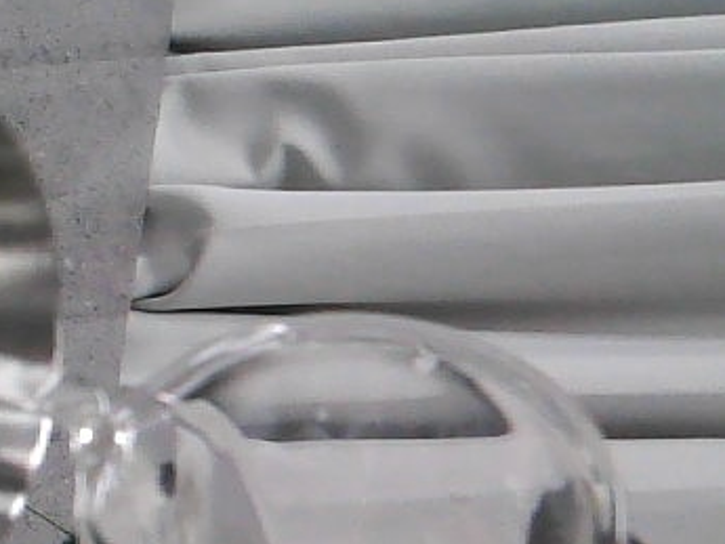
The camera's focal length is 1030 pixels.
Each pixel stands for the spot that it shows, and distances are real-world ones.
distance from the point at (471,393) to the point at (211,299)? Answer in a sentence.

Measured in 3D, the distance from the point at (471,393) to the point at (211,299) is 56.3 centimetres.

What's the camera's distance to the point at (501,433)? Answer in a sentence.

Along the camera's viewing axis, the point at (501,433) is 11.2 centimetres out.

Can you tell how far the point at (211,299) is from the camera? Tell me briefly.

The point at (211,299) sits 66.4 centimetres from the camera.

